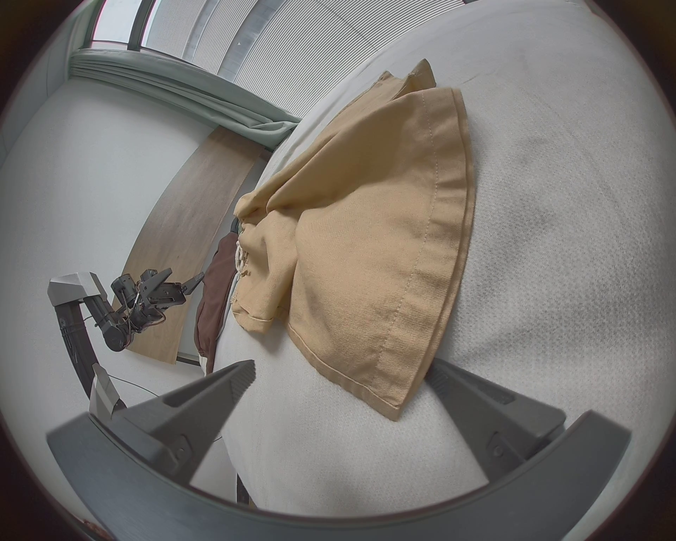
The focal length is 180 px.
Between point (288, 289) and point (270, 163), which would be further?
point (270, 163)

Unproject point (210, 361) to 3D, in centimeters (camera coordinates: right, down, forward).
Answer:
(-33.4, 23.8, 39.2)

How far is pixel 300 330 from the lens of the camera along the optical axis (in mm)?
141

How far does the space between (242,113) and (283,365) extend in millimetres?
1405

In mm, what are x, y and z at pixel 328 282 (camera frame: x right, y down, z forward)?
(-5, 7, 116)

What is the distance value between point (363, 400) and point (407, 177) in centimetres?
13.5

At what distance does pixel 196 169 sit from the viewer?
0.836m

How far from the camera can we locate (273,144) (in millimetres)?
1082

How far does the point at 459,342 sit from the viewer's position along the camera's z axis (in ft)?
0.205

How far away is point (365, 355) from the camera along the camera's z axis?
0.290 ft

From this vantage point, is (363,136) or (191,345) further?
(191,345)

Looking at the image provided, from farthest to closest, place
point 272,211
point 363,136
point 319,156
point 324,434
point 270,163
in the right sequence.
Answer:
point 270,163
point 272,211
point 319,156
point 363,136
point 324,434

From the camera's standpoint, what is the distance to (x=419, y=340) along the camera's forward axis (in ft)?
0.241

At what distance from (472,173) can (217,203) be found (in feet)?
3.878

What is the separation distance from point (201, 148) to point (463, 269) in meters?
1.450

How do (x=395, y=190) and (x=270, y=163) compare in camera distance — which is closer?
(x=395, y=190)

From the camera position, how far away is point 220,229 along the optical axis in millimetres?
909

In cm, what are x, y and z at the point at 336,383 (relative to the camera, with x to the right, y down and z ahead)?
(0.0, 6.9, 10.1)

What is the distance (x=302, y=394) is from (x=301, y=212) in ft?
0.604

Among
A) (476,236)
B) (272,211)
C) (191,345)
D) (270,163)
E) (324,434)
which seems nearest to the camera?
(476,236)

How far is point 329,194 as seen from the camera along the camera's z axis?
17.4 cm

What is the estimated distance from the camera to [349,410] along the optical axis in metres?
0.087

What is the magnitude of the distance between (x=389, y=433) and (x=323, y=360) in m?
0.058
